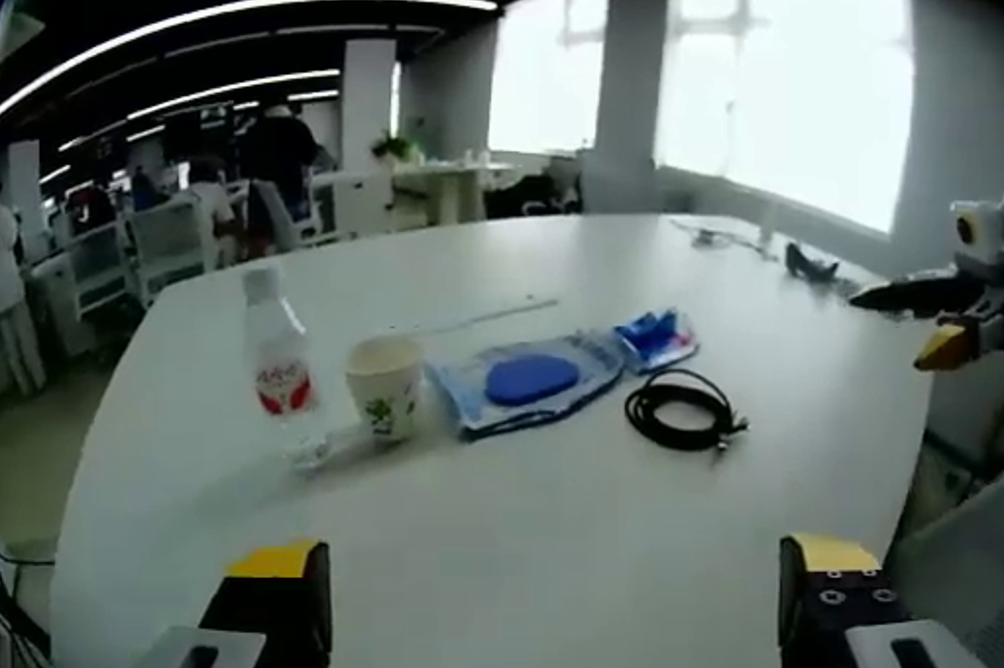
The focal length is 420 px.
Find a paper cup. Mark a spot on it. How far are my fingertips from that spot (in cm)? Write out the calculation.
Where the fingertips would meet: pixel (533, 529), depth ≈ 12.4 cm
Paper cup: pixel (376, 395), depth ≈ 31.8 cm
Ahead = object depth - fingertip depth = 31.8 - 12.4 = 19.4 cm
Right of the fingertips ≈ -13.1 cm
Down from the fingertips ≈ -2.8 cm
Distance = sqrt(ahead^2 + right^2 + down^2) = sqrt(19.4^2 + (-13.1)^2 + (-2.8)^2) = 23.6 cm
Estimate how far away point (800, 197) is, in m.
1.949
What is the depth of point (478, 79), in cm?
401.3
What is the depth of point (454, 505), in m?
0.304
